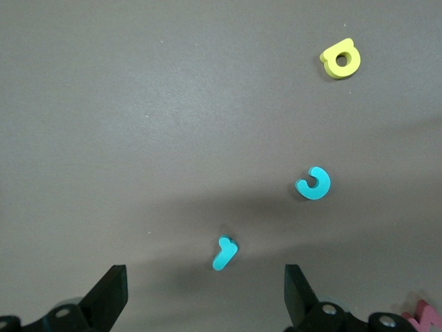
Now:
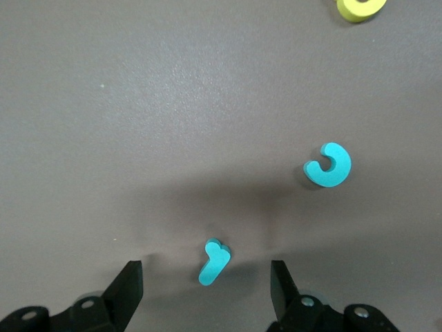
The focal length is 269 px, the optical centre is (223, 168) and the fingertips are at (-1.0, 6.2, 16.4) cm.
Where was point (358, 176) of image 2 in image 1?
[336, 192]
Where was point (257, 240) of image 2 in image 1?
[259, 237]
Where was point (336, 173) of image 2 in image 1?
[319, 189]
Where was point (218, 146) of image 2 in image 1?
[231, 165]
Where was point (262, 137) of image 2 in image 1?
[265, 160]
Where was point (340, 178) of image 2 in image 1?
[322, 193]
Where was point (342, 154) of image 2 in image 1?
[324, 175]
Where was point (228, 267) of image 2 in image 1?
[235, 256]
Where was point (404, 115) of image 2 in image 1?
[371, 148]
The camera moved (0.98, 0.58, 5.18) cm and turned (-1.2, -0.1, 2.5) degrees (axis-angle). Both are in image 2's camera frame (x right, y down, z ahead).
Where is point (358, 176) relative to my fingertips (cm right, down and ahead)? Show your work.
Match in image 1: (336, 192)
Lens distortion: small
Without the rotation = (336, 192) rotated by (1.2, 0.1, -2.5) degrees = (337, 181)
Parallax in x = 337 - 358 = -21 px
Pixels from centre = 337 - 223 = 114 px
Depth = (focal length * move right - pixels from centre * move ahead) / parallax = (269 * 0.98 - 114 * 5.18) / (-21) = (263.62 - 590.52) / (-21) = -326.9 / (-21) = 15.6 cm
Right of the camera = (x - centre x) * depth / focal length = (358 - 223) * 15.6 / 269 = 7.8 cm
Down from the camera = (y - centre y) * depth / focal length = (176 - 168) * 15.6 / 269 = 0.5 cm
From the fingertips = (right, down, depth) - fingertips = (7.8, 0.5, 15.6) - (-1.0, 6.2, 16.4) = (8.8, -5.7, -0.8) cm
Between the fingers? no
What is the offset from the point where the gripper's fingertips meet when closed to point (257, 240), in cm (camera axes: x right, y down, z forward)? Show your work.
Match in image 1: (259, 237)
Lens distortion: small, but the point shifts too little to triangulate reliably
Depth ≈ 16.2 cm
Right of the camera = (x - centre x) * depth / focal length = (257 - 223) * 16.2 / 269 = 2.0 cm
Down from the camera = (y - centre y) * depth / focal length = (240 - 168) * 16.2 / 269 = 4.3 cm
From the fingertips = (right, down, depth) - fingertips = (2.0, 4.3, 16.2) - (-1.0, 6.2, 16.4) = (3.0, -1.9, -0.2) cm
Between the fingers? no
